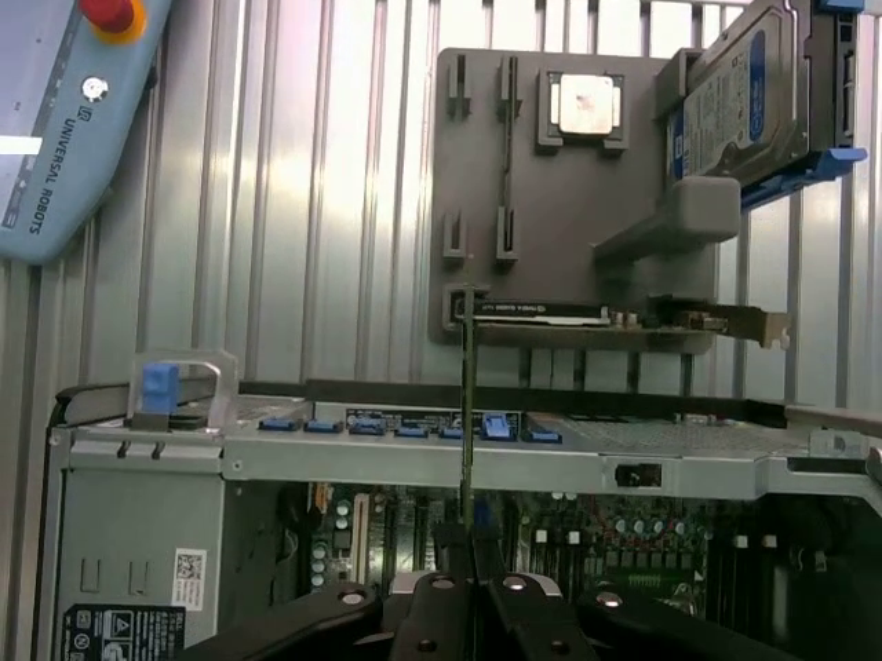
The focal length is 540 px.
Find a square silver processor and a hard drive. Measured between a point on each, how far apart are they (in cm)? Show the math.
Square silver processor: pixel (586, 97), depth: about 38.1 cm
Hard drive: pixel (766, 109), depth: about 27.5 cm
Gap in the image plane: about 8.3 cm
Depth gap = 38.1 - 27.5 = 10.6 cm
Distance = sqrt(gap in the image plane^2 + depth gap^2) = sqrt(8.3^2 + 10.6^2) = 13.5 cm
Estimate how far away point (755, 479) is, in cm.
22.7
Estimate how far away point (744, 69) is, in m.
0.295
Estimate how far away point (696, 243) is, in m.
0.274
